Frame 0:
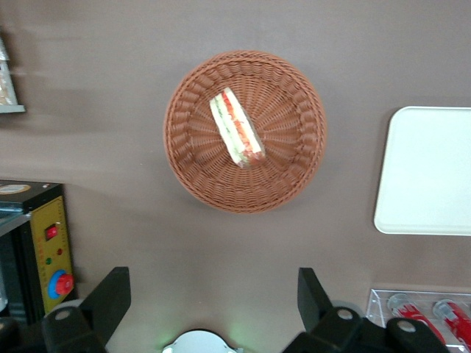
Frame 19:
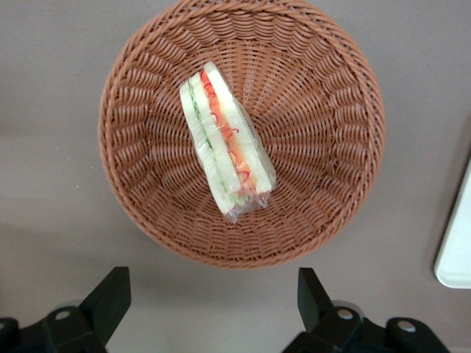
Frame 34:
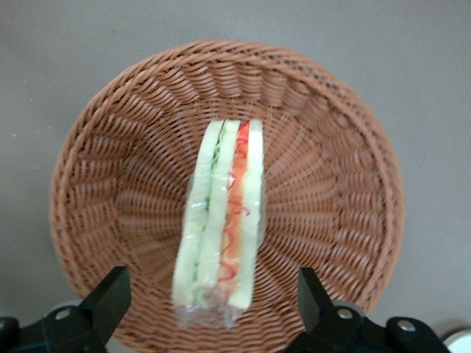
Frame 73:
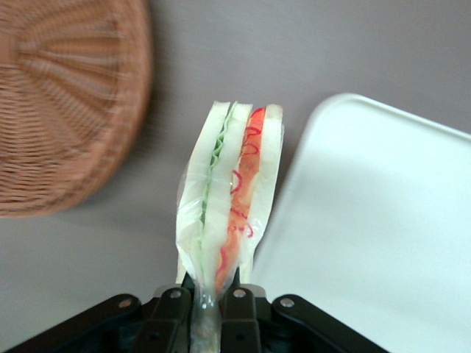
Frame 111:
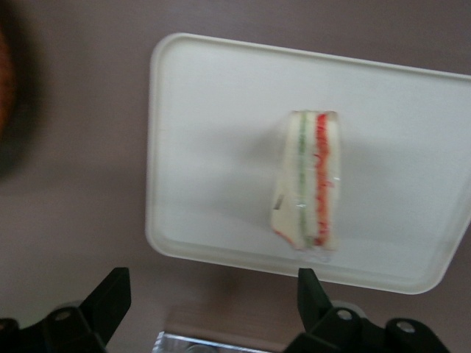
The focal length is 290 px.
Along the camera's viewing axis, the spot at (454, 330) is 0.393 m out.
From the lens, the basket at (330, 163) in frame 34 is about 0.270 m away.
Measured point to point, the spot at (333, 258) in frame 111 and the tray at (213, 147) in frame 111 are 0.211 m apart.
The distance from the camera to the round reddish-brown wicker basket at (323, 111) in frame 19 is 0.317 m.
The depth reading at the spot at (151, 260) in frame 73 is 0.322 m.
